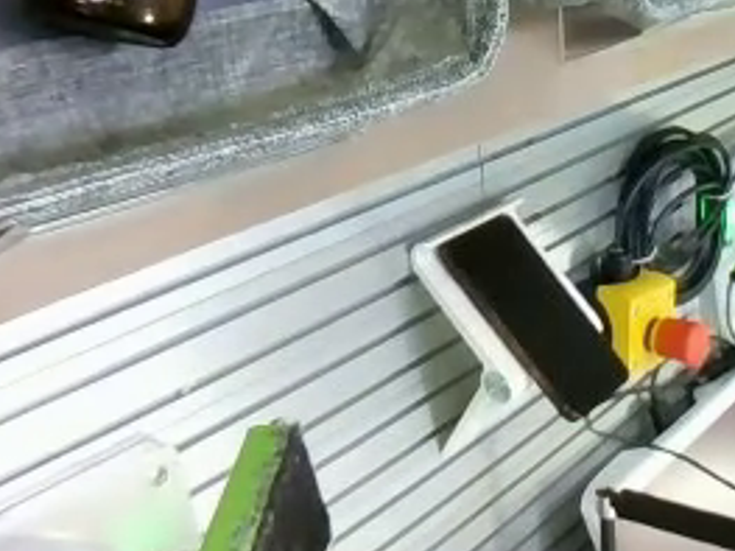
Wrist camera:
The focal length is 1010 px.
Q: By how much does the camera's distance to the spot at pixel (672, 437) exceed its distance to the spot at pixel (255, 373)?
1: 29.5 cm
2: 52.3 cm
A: 1: 29.5 cm
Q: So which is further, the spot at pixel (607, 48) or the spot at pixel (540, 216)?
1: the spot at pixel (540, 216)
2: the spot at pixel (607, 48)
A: 1: the spot at pixel (540, 216)
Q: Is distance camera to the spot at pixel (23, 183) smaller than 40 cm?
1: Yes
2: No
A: 1: Yes
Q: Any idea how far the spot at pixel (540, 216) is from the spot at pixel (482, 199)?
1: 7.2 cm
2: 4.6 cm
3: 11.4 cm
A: 1: 7.2 cm
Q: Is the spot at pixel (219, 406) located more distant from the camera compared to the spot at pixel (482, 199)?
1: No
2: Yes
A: 1: No
